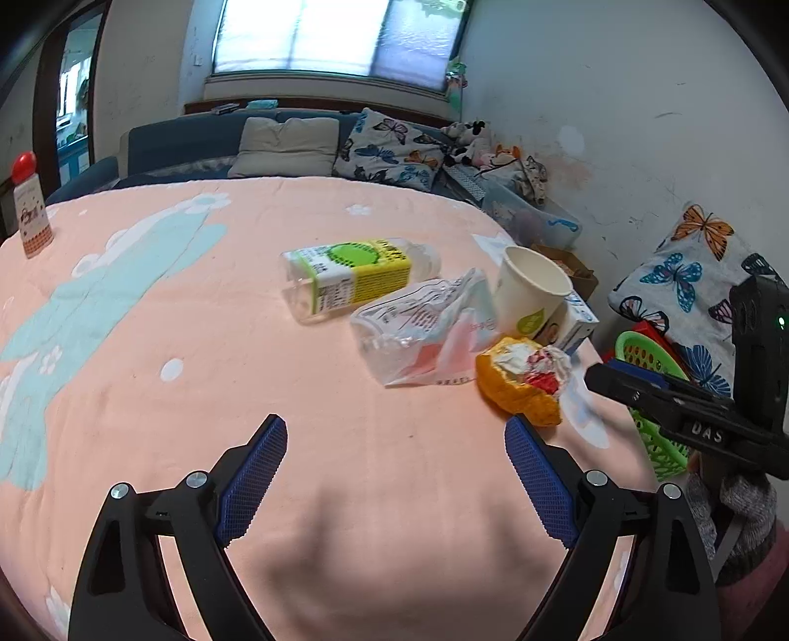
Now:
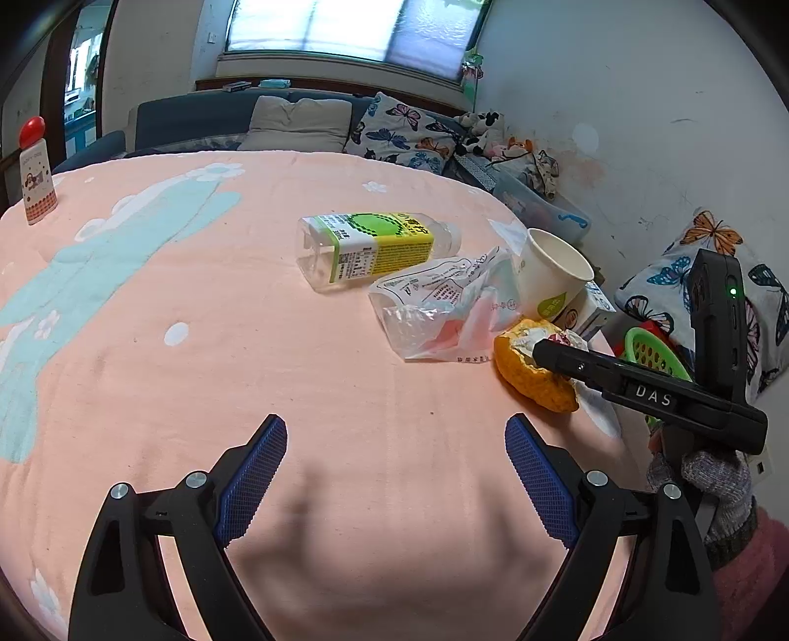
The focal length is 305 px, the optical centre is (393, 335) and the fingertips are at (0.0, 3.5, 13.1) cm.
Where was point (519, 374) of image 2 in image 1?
[501, 390]
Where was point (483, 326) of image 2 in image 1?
[462, 347]
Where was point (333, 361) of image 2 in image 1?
[315, 391]
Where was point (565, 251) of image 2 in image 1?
[543, 266]
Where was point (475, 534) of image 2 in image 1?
[454, 548]
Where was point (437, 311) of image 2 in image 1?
[411, 339]
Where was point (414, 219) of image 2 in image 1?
[392, 245]
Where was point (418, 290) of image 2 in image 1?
[396, 317]
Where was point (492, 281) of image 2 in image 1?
[470, 302]
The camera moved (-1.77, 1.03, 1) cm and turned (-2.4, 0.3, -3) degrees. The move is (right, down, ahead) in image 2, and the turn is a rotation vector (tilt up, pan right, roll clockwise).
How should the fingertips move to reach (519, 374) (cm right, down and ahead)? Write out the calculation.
Same point in image 1: (501, 390)
Lens distortion: too large to triangulate
Depth: about 20.3 cm
Right of the camera: about 9.0 cm
Down from the camera: about 2.7 cm
Offset = (right, down, depth) - fingertips = (9.0, 2.7, 20.3) - (0.0, 3.5, 13.1) = (9.0, -0.8, 7.2) cm
If I closed now, would that point be between the fingertips? no
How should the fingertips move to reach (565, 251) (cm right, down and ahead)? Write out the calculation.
Same point in image 1: (543, 266)
Lens distortion: too large to triangulate
Depth: about 25.2 cm
Right of the camera: about 16.6 cm
Down from the camera: about -8.2 cm
Offset = (right, down, depth) - fingertips = (16.6, -8.2, 25.2) - (0.0, 3.5, 13.1) = (16.6, -11.7, 12.1) cm
If I closed now, would that point be between the fingertips? no
